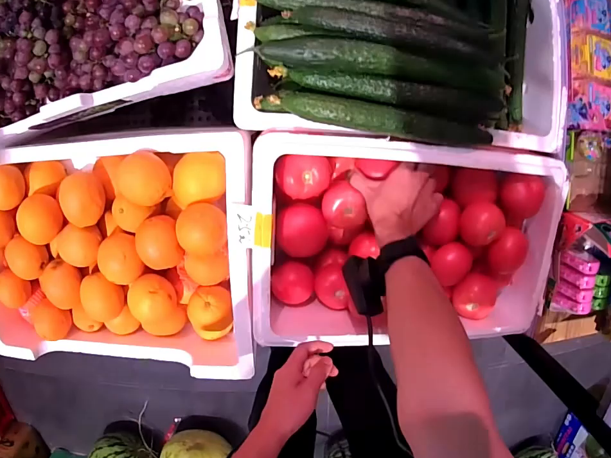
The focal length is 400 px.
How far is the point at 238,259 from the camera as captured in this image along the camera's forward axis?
1.705 ft

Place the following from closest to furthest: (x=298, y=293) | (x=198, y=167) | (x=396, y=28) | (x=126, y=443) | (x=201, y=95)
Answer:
(x=396, y=28) < (x=198, y=167) < (x=298, y=293) < (x=201, y=95) < (x=126, y=443)

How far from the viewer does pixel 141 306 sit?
53.8cm

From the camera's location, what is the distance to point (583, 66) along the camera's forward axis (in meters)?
0.475

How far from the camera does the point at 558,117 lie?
0.499 m

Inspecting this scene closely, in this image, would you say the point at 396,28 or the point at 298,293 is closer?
the point at 396,28

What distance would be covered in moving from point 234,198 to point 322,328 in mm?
234

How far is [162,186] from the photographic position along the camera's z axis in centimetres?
51.2

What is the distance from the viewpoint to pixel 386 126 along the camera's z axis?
45.2cm

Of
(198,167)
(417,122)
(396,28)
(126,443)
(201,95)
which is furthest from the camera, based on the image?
(126,443)

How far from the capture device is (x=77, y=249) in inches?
21.51

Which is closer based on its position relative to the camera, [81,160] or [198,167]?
[198,167]

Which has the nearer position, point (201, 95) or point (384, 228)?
point (384, 228)

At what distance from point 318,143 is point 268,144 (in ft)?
0.199

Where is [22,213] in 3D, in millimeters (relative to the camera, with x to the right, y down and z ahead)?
(-443, -21, 505)

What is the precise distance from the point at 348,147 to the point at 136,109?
638 millimetres

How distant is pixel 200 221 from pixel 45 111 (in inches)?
12.14

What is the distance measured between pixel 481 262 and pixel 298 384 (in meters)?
0.344

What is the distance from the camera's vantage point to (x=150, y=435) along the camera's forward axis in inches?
45.81

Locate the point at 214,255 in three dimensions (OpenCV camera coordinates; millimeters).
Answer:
(-125, 37, 536)

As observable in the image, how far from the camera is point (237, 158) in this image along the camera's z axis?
492 mm

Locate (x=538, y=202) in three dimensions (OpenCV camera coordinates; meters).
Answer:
(0.357, -0.038, 0.530)

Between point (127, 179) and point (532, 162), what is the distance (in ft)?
1.886
